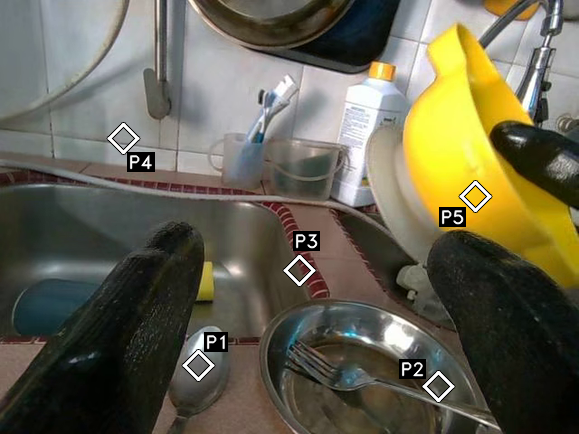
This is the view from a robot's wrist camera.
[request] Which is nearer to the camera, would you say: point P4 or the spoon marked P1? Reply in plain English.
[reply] The spoon marked P1 is closest.
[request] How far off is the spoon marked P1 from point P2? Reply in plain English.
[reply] Best guess: 6.7 inches.
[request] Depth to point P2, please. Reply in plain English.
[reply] 10.2 inches.
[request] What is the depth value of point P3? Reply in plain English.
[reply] It's roughly 16.4 inches from the lens.
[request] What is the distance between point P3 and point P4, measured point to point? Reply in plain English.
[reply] About 15.1 inches, straight-line.
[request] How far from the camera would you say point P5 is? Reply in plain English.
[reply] 6.5 inches.
